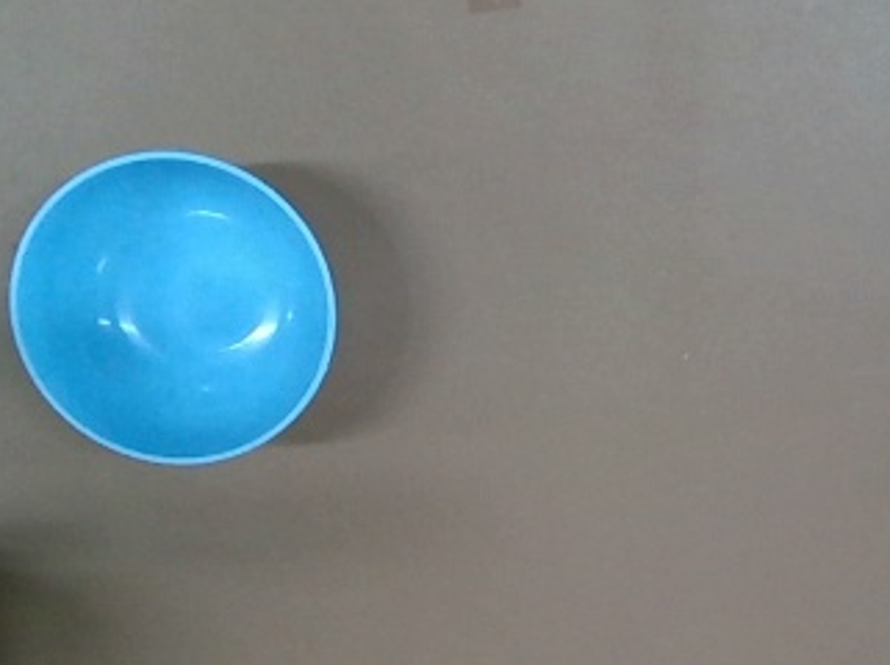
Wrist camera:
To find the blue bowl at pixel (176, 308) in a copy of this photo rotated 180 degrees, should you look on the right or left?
right

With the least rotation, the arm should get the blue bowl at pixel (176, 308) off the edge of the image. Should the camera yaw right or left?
right

